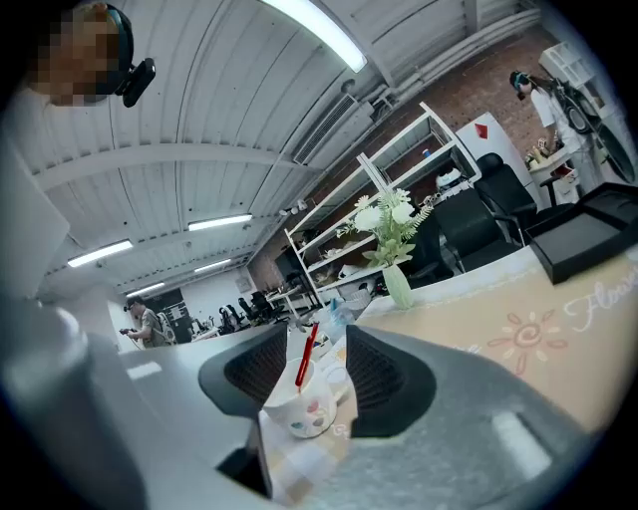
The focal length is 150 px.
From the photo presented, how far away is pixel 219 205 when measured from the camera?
257.7 centimetres

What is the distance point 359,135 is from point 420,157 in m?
1.02

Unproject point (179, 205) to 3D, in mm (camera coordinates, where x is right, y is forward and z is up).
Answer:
(-2248, 1943, 747)

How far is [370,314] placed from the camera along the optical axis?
43.1 centimetres

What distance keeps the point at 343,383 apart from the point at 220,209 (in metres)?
3.34

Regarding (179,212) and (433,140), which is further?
(179,212)

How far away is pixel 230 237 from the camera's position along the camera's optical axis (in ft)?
12.73

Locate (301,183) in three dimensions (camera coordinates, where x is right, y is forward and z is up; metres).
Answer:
(-0.317, 3.309, 1.552)

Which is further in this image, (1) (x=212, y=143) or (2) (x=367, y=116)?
(2) (x=367, y=116)

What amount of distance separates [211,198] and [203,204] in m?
0.19

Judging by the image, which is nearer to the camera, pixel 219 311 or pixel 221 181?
pixel 221 181

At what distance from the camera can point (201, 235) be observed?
296.6 centimetres

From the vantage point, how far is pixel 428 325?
23.9 cm

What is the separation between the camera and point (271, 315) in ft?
11.96

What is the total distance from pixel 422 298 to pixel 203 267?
201.49 inches

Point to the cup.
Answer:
(298,412)

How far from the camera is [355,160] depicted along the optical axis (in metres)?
2.35

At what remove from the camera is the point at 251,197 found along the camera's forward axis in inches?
114.24
